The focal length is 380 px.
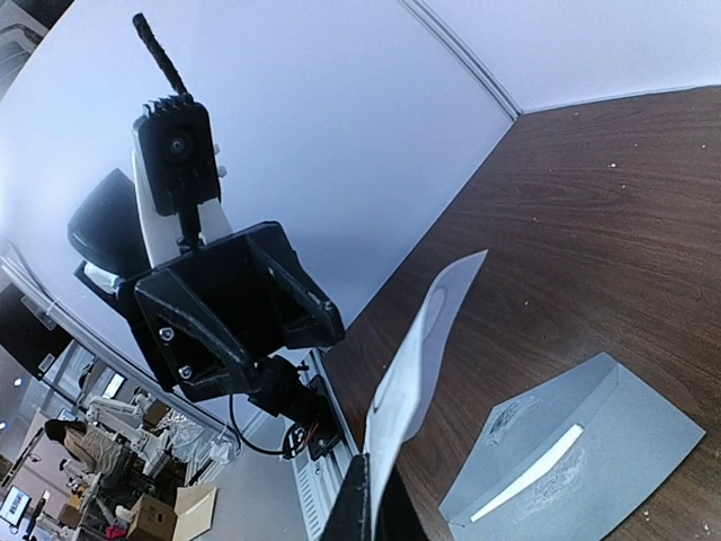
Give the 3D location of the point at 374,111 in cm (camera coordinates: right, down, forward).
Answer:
(1.8, -32.7, 75.2)

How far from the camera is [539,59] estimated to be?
2.047 feet

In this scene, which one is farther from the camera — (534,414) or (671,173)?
(671,173)

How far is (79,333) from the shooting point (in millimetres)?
653

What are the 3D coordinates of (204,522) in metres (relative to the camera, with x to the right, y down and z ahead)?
(-0.345, 0.544, 0.642)

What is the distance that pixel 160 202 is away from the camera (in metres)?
0.160

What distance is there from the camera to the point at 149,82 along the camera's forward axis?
610 mm

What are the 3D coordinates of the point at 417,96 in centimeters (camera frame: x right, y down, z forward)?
(11.3, -37.4, 77.2)

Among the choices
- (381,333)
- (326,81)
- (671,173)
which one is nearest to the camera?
(671,173)

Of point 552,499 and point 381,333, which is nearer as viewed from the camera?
point 552,499

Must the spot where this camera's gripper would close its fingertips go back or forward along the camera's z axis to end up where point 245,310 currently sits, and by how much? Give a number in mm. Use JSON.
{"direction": "forward", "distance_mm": 101}

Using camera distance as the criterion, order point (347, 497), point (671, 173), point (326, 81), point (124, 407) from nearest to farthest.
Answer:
point (347, 497)
point (671, 173)
point (326, 81)
point (124, 407)

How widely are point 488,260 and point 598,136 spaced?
0.274 metres

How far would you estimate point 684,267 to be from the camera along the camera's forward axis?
0.902 ft

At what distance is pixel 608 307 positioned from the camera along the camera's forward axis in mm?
328

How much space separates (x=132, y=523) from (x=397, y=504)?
3268mm

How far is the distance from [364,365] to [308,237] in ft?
0.951

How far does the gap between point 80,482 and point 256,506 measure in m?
3.594

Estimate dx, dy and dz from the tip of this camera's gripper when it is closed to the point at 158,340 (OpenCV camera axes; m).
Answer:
(-0.100, -0.020, 0.069)

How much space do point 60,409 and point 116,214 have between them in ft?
15.532

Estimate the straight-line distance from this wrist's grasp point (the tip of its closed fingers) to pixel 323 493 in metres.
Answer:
0.458

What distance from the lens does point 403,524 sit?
0.060m

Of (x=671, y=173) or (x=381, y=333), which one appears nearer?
(x=671, y=173)

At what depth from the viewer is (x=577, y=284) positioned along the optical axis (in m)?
0.380

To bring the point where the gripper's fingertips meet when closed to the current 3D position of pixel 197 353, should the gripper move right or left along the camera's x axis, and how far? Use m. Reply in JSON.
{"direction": "left", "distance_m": 0.081}

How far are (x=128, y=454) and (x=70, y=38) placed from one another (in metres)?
3.509

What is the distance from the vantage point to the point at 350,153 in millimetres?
756
